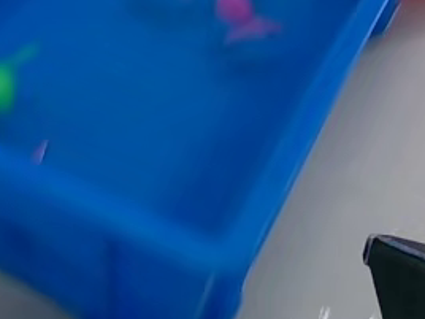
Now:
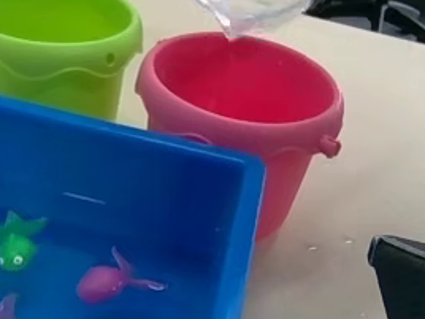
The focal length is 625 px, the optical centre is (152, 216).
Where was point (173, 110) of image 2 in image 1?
out of view
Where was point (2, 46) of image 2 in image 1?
out of view
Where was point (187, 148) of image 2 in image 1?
out of view
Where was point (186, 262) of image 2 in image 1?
out of view
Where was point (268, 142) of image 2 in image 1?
out of view
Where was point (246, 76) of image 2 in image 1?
out of view
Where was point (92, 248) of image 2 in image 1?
out of view
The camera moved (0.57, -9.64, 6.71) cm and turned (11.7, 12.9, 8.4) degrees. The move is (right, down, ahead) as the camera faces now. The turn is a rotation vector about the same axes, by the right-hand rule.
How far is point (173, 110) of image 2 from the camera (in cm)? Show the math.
Same point in image 1: out of view, so can't triangulate
Estimated depth ≈ 32.4 cm
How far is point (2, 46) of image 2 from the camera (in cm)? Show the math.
Same point in image 1: out of view, so can't triangulate
Estimated depth ≈ 34.5 cm
